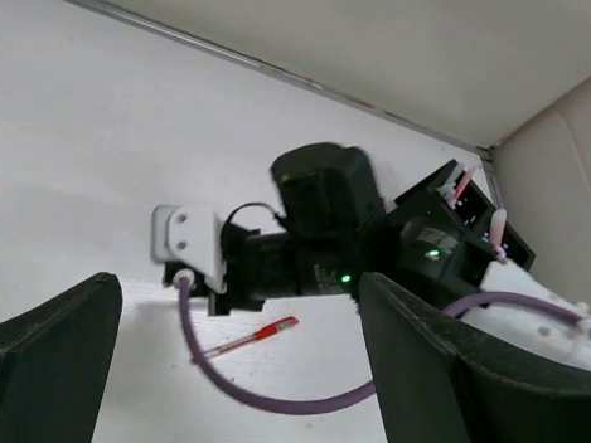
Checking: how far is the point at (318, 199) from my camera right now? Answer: ~13.7in.
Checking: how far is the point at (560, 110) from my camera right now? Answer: ~39.2in.
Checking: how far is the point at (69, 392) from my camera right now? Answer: ~4.1in.
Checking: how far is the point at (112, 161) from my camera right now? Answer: ~23.0in.
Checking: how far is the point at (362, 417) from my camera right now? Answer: ~24.3in.
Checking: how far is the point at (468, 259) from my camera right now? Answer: ~14.2in.
